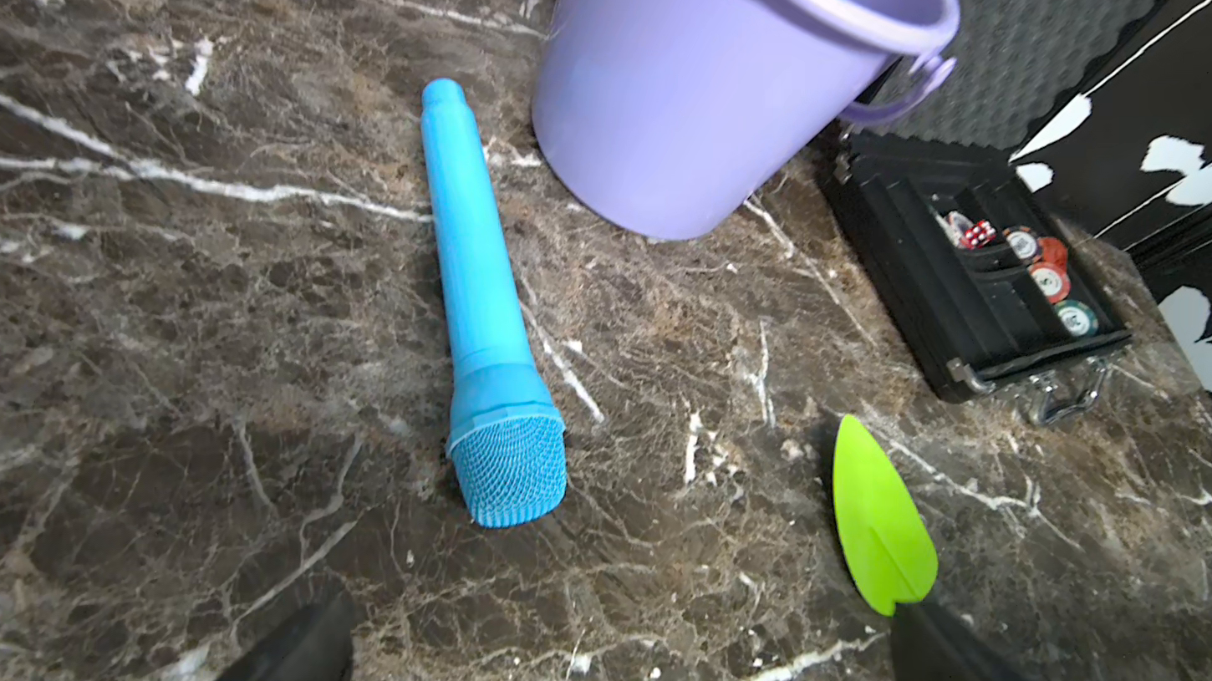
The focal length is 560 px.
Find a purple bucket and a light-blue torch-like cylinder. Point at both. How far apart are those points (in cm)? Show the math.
Purple bucket: at (662, 82), depth ≈ 26.1 cm
Light-blue torch-like cylinder: at (480, 290), depth ≈ 25.4 cm
Difference across the image ≈ 12.3 cm
Depth difference = 26.1 - 25.4 = 0.7 cm
Straight-line distance = √(difference across the image² + depth difference²) = √(12.3² + 0.7²) = 12.3 cm
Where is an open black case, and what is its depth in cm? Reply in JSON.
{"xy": [993, 256], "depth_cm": 54.1}
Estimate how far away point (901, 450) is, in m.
0.38
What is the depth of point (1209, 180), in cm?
69.4
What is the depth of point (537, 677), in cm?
22.2
